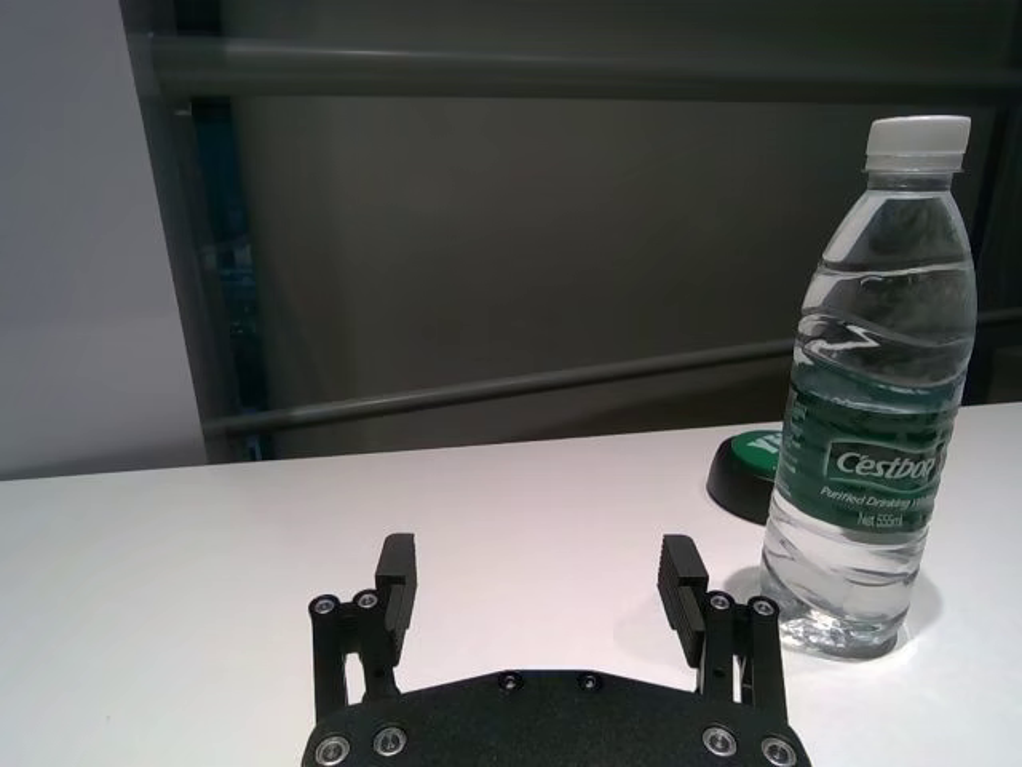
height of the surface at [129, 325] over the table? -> 11.0 cm
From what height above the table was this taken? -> 21.4 cm
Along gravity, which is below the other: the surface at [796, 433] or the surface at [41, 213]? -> The surface at [796, 433]
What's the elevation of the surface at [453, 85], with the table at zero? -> 29.1 cm
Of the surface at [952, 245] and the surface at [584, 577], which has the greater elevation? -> The surface at [952, 245]
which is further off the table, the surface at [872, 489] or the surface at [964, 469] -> The surface at [872, 489]
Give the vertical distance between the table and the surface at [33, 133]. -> 24.3 cm
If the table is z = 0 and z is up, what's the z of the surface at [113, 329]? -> 10.8 cm
